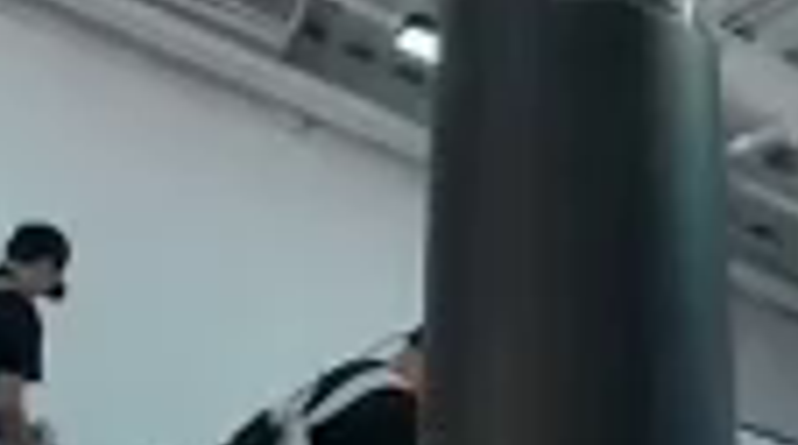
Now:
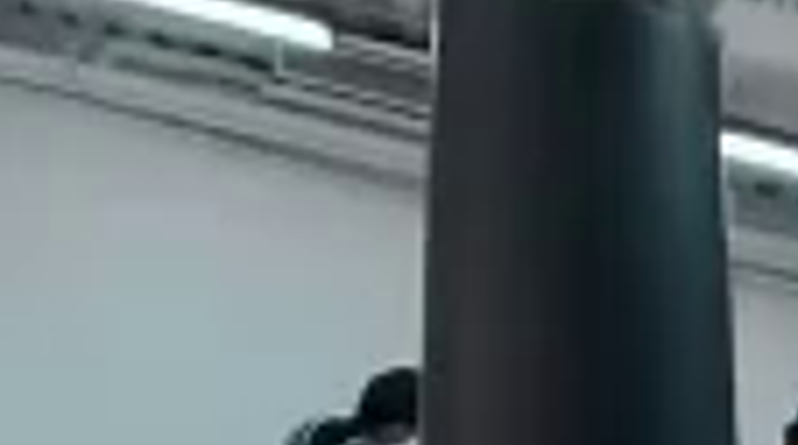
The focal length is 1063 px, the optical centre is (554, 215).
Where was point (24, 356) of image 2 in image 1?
out of view
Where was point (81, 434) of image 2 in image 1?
out of view
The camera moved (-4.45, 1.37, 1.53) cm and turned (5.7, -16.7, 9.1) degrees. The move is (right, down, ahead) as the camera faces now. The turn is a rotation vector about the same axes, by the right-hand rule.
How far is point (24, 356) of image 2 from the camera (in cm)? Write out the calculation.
Match in image 1: out of view, so can't triangulate
Depth by eye ≈ 413.7 cm
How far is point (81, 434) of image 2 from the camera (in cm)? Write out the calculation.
Match in image 1: out of view, so can't triangulate
Depth by eye ≈ 407.3 cm
